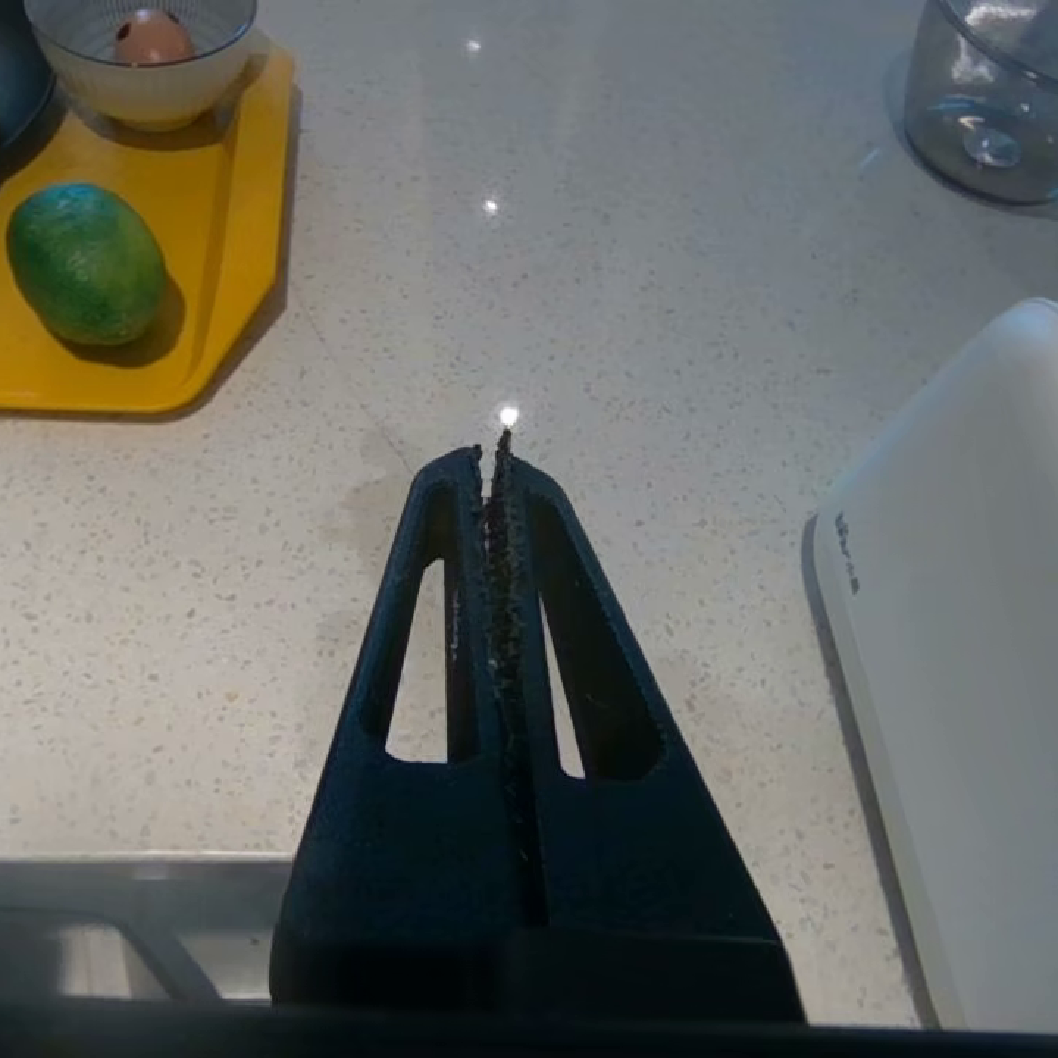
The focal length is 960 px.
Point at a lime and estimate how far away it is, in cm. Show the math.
Location: (83, 247)
Edge pixels: (49, 187), (126, 341)
Apparent span = sqrt((126 - 49)**2 + (341 - 187)**2) = 172 px
Actual span ~ 7.0 cm
Depth = focal length * actual span / apparent span = 960 * 7.0 / 172 = 39.1 cm
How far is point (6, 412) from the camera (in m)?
0.412
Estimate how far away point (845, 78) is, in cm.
55.4
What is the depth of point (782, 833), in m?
0.334
